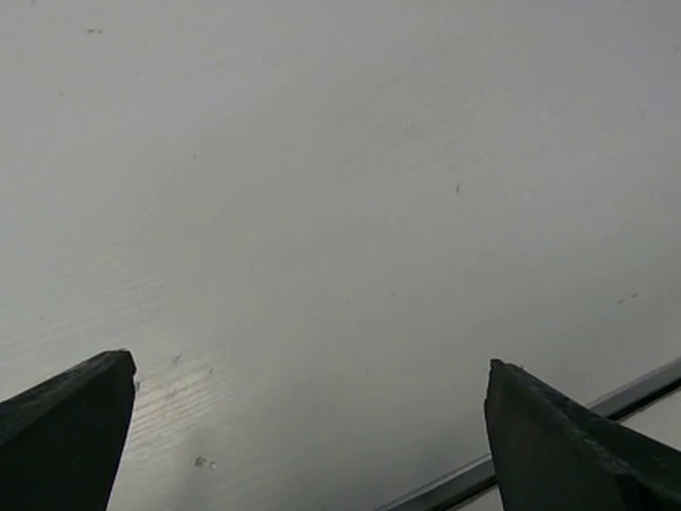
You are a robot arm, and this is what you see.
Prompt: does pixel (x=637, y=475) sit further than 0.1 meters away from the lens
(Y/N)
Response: N

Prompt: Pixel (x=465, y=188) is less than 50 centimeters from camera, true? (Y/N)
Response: Y

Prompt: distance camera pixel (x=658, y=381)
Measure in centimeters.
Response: Somewhere near 27.9 centimeters.

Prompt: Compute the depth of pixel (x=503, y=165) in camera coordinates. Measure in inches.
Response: Close to 11.8 inches.

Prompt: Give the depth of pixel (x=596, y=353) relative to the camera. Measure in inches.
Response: Maybe 11.0 inches.

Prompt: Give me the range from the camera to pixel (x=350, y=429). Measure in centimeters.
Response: Maybe 25.4 centimeters.

